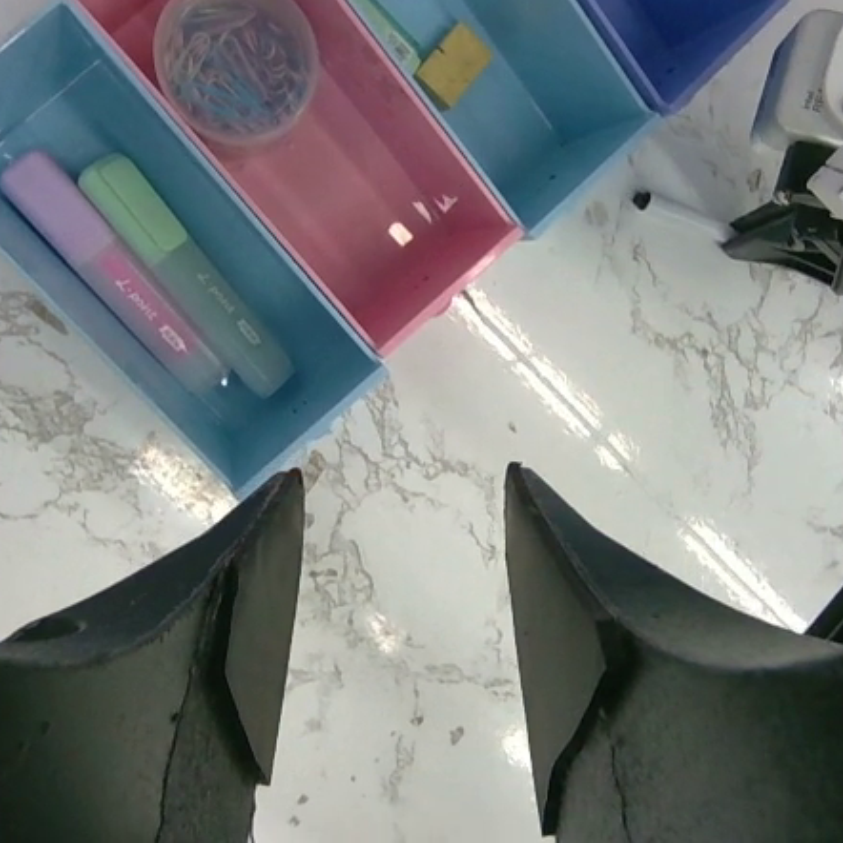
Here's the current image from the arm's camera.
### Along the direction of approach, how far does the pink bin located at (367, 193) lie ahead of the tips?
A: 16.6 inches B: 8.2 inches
B: 8.2 inches

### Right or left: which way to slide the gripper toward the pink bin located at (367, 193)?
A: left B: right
A: left

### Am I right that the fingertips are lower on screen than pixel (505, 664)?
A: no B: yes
A: no

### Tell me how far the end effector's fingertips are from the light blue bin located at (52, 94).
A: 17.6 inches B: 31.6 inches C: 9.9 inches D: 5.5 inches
C: 9.9 inches

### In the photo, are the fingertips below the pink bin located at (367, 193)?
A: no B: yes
B: yes

